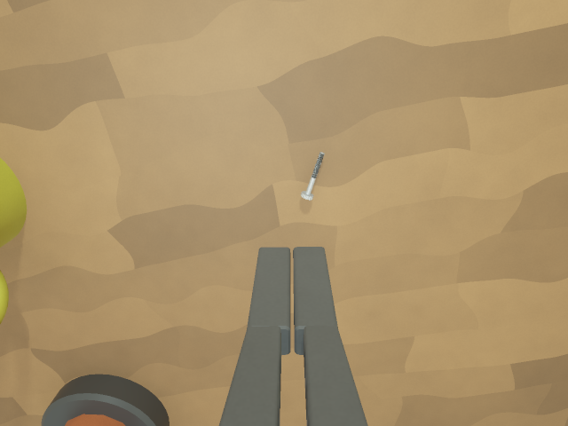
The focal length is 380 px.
Does the bolt at x=312, y=179 fall at a range of less than 9 cm from the camera?
A) Yes
B) No
B)
Say the depth of the spot at pixel x=339, y=234.
A) 22.9 cm
B) 12.0 cm
A)
please estimate depth for the spot at pixel x=229, y=125
A) 20.6 cm
B) 35.5 cm
A)
How far away does the spot at pixel x=199, y=327 sit from the point where this was shot?
A) 14.1 cm
B) 26.2 cm
B)
Work out how far the spot at pixel x=454, y=34 is from the camera's viewpoint.
A) 18.4 cm
B) 9.8 cm
A)
Estimate, in the real 3D scene, the distance from the bolt at x=312, y=179 to the spot at pixel x=229, y=125.
A) 9.0 cm
B) 1.9 cm
C) 5.4 cm
D) 3.2 cm
C)
Find the distance between the spot at pixel x=219, y=157 and the camera.
A) 21.3 cm
B) 55.1 cm
C) 88.5 cm
D) 34.3 cm
A)
is the spot at pixel x=508, y=114 further away than 30 cm from cam
A) Yes
B) No
B)
